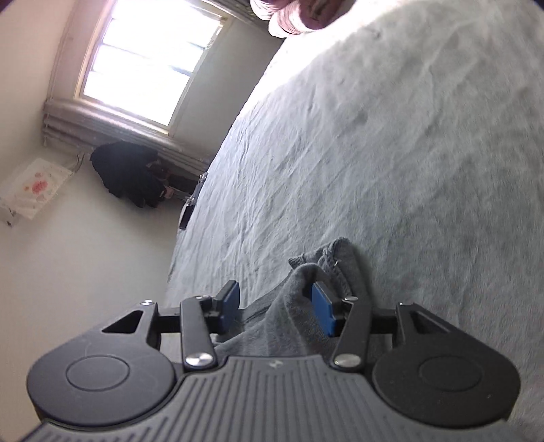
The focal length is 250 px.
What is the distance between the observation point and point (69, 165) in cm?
204.8

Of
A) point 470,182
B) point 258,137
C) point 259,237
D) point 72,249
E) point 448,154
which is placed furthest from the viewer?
point 72,249

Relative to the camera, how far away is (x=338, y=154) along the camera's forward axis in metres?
0.300

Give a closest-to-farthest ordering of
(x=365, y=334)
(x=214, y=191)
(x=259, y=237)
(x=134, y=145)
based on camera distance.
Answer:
(x=365, y=334), (x=259, y=237), (x=214, y=191), (x=134, y=145)

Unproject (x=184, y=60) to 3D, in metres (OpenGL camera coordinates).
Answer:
(-0.901, 1.670, -2.039)

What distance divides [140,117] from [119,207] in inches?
39.77

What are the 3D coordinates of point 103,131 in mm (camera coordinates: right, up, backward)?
(-1813, 1000, -2118)

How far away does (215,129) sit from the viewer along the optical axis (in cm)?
241.1

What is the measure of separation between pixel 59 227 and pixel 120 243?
642 mm

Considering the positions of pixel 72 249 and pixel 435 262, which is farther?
pixel 72 249

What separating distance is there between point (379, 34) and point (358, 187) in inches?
11.34

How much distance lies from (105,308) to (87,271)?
0.354 m

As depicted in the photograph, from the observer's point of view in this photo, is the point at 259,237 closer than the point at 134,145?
Yes

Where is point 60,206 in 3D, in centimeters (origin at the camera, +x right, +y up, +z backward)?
(-203.6, 18.0, -176.3)

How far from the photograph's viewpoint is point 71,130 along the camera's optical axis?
202.0cm

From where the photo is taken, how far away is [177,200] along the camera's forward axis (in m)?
2.705

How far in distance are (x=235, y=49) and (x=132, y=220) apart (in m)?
1.915

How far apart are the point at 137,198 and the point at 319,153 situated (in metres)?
2.433

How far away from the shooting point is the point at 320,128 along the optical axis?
36.8 centimetres

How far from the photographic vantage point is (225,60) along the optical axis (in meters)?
1.962

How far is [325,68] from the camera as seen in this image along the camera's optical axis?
442 millimetres

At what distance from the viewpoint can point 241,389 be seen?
0.047 meters

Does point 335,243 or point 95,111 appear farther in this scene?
point 95,111
